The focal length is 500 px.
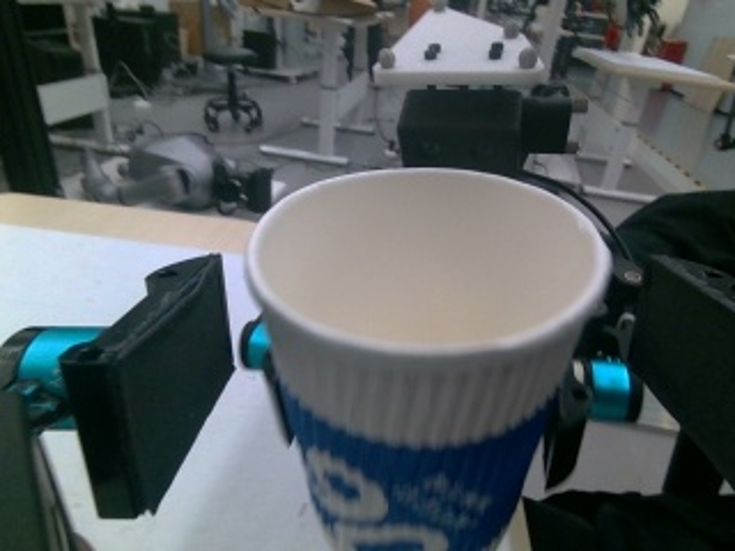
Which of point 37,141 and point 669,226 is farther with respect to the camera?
point 37,141

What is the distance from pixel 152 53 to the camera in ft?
11.070

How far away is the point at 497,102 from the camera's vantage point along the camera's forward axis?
0.524 ft

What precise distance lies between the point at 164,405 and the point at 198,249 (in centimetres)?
46.3

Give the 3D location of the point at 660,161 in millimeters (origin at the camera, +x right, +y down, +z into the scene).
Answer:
(1877, -728, 3106)

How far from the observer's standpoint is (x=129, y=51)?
130.21 inches

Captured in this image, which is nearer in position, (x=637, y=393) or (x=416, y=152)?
(x=637, y=393)

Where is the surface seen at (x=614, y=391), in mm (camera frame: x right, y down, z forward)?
(60, 28, 119)

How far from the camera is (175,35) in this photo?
3.497 meters

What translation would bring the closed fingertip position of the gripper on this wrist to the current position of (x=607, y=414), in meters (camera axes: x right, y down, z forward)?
(0.045, 0.027, 0.007)

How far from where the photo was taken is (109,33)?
10.586 feet

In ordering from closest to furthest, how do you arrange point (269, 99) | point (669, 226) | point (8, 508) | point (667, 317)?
point (8, 508) < point (667, 317) < point (669, 226) < point (269, 99)

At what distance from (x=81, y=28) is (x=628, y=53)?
3.221 metres

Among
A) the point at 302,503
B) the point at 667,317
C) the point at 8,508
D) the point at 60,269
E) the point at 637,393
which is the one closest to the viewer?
the point at 8,508

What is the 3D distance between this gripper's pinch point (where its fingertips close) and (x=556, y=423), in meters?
0.039

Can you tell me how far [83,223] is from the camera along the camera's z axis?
552 mm

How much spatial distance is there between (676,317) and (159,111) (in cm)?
356.4

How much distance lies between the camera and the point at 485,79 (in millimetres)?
150

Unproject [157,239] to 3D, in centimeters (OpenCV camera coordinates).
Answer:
(-21.8, -3.7, 52.7)

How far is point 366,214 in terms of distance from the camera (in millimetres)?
109

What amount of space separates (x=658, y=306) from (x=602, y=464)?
1271mm

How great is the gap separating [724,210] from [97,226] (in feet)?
1.890

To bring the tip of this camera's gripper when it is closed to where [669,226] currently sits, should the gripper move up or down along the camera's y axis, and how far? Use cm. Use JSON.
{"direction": "up", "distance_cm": 4.0}

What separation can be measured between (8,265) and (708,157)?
3820mm

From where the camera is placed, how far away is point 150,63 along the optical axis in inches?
132.65

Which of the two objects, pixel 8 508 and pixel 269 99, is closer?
pixel 8 508

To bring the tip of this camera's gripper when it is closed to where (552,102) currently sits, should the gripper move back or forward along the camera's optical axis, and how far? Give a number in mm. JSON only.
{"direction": "forward", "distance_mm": 50}
